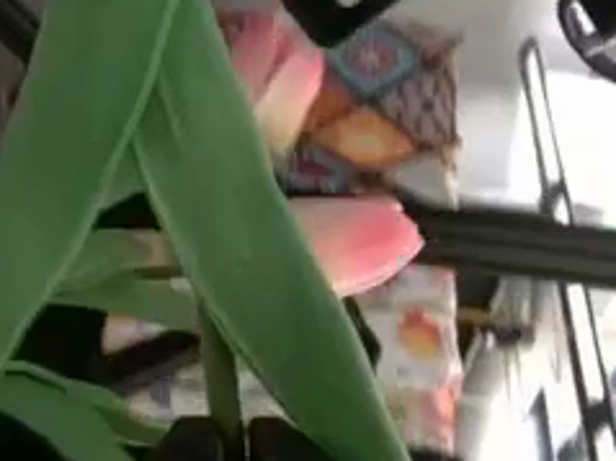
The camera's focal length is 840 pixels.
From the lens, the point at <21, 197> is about 11.2 cm away.
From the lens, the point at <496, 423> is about 406.0 cm away.
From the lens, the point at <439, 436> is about 251.6 cm away.
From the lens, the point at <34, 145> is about 11.4 cm away.
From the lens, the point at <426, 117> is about 326.7 cm away.
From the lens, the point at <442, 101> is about 334.2 cm away.
